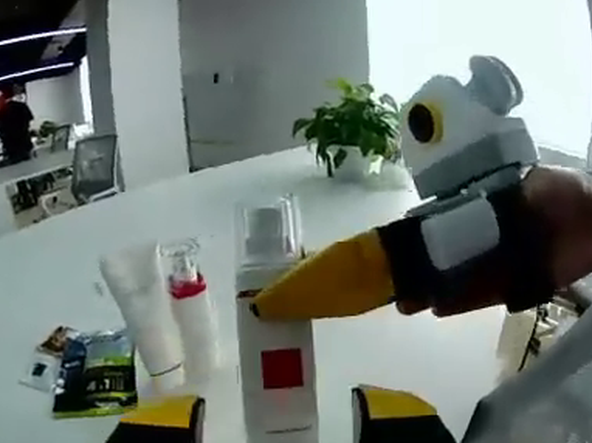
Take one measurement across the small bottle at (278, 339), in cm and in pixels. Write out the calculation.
True size: about 2.7 cm
Edge pixels: (239, 342), (312, 337)
Size in the image = sqrt((312 - 239)^2 + (342 - 337)^2) = 73 px
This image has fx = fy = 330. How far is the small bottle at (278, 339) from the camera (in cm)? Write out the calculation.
Distance from the camera = focal length * true size / size in the image = 330 * 2.7 / 73 = 12.2 cm
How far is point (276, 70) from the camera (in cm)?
279.2
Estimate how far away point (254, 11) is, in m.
2.669
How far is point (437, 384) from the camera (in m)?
0.329
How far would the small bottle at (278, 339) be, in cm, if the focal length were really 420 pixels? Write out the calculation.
Distance from the camera = focal length * true size / size in the image = 420 * 2.7 / 73 = 15.5 cm
